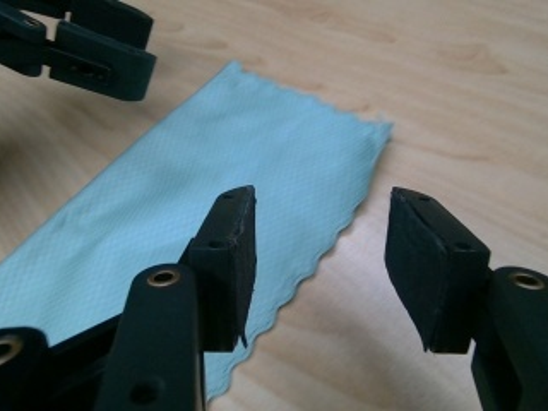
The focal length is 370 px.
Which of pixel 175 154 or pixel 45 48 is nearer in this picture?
pixel 45 48

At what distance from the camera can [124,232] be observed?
186 mm

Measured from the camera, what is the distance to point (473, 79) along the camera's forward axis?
0.197 metres

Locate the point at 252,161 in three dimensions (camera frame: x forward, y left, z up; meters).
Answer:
(0.195, 0.011, 0.023)

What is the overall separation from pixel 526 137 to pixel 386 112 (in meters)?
0.068

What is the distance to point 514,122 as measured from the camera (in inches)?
6.92

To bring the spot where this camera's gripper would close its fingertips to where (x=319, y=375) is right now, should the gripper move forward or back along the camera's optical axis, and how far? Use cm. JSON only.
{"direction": "forward", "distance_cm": 2.1}

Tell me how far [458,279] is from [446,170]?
118mm

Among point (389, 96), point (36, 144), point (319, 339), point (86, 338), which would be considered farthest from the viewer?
point (36, 144)

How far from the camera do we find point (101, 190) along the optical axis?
199 mm

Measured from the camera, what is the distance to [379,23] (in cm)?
24.0

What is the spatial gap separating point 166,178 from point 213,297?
0.135 meters

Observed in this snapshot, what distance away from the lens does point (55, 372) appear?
0.060 meters

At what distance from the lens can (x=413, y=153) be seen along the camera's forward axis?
0.178m

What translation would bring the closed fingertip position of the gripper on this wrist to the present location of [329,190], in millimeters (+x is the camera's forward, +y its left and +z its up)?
(63, -12, 13)

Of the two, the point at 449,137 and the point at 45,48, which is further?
the point at 449,137

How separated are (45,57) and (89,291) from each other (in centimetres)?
10.1

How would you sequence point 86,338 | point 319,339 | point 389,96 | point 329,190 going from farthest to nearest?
point 389,96 → point 329,190 → point 319,339 → point 86,338

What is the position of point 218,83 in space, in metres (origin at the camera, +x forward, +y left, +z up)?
(0.237, 0.035, 0.077)

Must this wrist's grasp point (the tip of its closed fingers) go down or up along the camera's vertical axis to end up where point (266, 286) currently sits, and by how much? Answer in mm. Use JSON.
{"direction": "down", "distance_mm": 27}

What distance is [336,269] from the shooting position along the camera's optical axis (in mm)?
153

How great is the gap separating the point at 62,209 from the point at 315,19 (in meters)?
0.200

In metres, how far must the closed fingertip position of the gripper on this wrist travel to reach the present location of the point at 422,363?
0.064

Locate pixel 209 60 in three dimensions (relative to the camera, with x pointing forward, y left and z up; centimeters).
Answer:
(25.3, 4.3, 9.8)

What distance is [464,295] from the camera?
65 millimetres

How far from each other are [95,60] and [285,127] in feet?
0.311

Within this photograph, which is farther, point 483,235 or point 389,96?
point 389,96
